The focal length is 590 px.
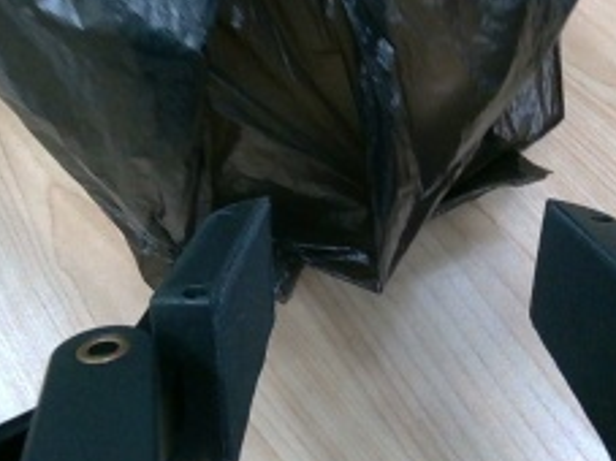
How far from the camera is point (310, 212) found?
0.127 metres

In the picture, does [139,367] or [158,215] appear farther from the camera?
[158,215]

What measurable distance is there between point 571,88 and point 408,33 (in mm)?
189

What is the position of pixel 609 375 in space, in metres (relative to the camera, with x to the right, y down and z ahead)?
(0.041, 0.020, 0.078)

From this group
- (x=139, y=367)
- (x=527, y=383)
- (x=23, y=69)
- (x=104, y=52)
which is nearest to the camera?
(x=139, y=367)

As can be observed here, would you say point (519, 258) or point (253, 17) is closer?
point (253, 17)

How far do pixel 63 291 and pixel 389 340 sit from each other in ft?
0.374

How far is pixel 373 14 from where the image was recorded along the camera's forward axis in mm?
88

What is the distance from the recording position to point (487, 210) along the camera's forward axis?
0.737 ft

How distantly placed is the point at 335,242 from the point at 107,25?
0.227ft

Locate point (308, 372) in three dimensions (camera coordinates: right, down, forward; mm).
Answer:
(0, 48, 199)

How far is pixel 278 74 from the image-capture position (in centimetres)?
9.3

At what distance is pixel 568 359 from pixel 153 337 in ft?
0.204

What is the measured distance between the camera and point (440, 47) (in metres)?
0.094

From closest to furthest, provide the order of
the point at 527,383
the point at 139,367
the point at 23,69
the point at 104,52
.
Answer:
the point at 139,367
the point at 104,52
the point at 23,69
the point at 527,383

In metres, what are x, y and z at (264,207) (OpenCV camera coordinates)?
(-0.007, -0.004, 0.097)

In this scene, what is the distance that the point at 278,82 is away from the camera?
0.094 meters

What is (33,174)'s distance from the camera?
230 mm

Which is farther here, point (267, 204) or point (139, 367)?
point (267, 204)

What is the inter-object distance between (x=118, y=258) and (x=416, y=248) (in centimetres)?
10.8

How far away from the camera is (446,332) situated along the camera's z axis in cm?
20.5

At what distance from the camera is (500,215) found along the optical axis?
8.80 inches

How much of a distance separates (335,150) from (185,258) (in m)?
0.036
